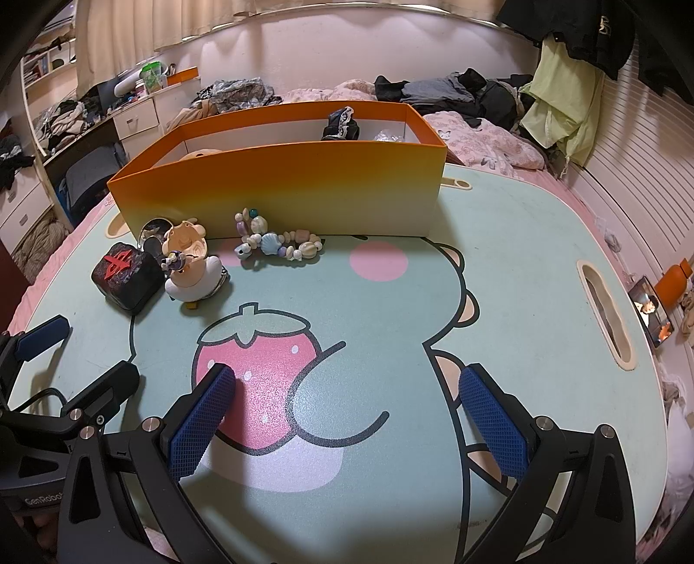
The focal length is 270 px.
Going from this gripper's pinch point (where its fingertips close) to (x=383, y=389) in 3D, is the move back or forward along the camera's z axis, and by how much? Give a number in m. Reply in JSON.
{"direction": "back", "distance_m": 0.019}

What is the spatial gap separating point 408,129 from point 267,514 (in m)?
0.28

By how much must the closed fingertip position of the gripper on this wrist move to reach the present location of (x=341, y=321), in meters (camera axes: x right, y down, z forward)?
(-0.003, -0.021, 0.004)

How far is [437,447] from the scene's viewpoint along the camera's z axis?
0.302 ft

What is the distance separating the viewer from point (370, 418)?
4.01 inches

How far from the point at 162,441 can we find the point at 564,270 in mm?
256

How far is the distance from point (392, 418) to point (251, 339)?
0.252ft

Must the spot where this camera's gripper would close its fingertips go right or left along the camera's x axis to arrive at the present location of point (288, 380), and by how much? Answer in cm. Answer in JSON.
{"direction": "left", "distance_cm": 2.6}

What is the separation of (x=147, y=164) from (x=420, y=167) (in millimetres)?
226

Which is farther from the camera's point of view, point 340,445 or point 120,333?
point 120,333

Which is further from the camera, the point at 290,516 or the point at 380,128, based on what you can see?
the point at 380,128

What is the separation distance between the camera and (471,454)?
0.09 meters

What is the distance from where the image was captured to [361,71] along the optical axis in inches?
38.58

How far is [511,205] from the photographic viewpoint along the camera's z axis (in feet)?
0.69

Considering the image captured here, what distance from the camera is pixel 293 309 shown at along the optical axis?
0.14m

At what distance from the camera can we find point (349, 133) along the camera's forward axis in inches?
7.64

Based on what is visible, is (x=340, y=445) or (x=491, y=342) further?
(x=491, y=342)

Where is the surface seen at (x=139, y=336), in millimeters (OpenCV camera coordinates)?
(-125, 27, 125)

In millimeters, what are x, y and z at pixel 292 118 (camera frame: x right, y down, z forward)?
(-50, -165, 214)

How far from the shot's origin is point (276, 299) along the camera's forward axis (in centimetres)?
14.3

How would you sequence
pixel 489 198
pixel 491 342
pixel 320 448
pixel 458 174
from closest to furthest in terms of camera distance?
pixel 320 448 → pixel 491 342 → pixel 489 198 → pixel 458 174

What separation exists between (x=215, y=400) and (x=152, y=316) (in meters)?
0.09

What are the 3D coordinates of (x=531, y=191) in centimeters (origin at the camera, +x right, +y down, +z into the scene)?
(21.4, -11.5, 23.7)

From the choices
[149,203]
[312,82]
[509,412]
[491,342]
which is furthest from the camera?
[312,82]

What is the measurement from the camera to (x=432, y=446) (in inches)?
3.64

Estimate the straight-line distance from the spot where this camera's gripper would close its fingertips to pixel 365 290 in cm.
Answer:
4.1

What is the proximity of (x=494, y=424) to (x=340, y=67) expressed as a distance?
57.74 inches
